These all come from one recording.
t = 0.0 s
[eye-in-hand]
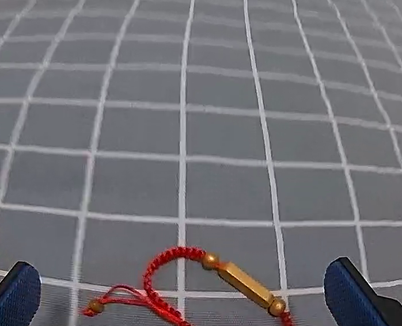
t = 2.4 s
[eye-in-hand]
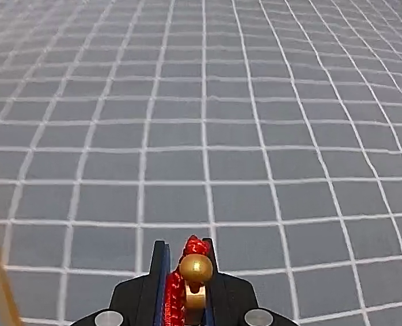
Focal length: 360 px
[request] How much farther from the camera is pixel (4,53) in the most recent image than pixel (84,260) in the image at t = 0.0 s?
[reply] 9.7 inches
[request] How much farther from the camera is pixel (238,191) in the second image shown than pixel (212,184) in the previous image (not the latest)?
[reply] 3.0 inches
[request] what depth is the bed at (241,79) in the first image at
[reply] 9.4 inches
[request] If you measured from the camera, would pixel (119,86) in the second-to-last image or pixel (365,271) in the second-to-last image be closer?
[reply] pixel (365,271) in the second-to-last image
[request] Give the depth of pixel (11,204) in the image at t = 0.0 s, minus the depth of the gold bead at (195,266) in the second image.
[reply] 3.0 inches
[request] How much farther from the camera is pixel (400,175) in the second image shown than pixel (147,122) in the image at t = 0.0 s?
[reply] 3.3 inches
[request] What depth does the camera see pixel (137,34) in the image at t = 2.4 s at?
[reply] 17.6 inches
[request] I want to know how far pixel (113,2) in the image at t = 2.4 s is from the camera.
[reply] 20.7 inches
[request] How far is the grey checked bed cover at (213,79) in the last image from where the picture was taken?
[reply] 14.7 inches
